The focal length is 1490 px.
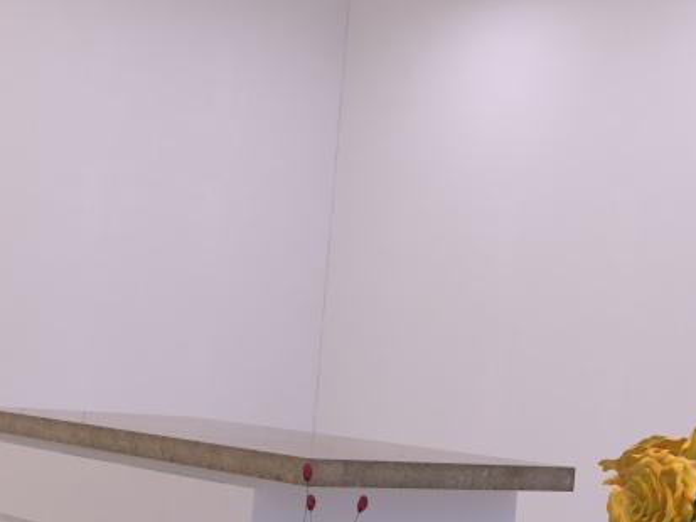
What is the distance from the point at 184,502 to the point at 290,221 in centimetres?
432

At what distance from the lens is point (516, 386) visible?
610 cm

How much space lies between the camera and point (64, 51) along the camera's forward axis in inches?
238

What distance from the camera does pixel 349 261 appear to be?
690cm

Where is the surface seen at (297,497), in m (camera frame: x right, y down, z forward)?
(-0.08, 0.40, 2.51)

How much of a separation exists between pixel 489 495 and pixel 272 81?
4.18 meters

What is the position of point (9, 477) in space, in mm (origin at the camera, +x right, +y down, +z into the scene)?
(-699, 446, 3019)

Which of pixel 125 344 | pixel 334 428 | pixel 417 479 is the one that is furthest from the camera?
pixel 334 428

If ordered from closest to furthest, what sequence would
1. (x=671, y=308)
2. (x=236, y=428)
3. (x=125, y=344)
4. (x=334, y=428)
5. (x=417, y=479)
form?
(x=417, y=479)
(x=236, y=428)
(x=671, y=308)
(x=125, y=344)
(x=334, y=428)

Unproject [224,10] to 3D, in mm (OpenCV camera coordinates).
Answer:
(-540, -1087, 6592)

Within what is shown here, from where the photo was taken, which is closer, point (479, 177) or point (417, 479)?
point (417, 479)

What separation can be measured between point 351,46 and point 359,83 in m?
0.19

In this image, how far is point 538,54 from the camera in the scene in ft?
20.4

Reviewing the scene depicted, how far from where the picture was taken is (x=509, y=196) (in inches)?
246

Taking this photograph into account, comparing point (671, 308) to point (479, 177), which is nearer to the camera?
point (671, 308)

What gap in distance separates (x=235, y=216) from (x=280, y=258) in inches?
12.7

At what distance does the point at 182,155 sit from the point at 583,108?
5.49 ft

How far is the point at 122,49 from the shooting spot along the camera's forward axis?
20.4 ft

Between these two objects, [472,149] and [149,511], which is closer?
[149,511]

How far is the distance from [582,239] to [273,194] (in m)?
1.50

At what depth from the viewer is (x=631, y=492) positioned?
985 mm

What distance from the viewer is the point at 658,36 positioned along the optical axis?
5809 millimetres

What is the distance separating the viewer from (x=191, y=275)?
6.46 m
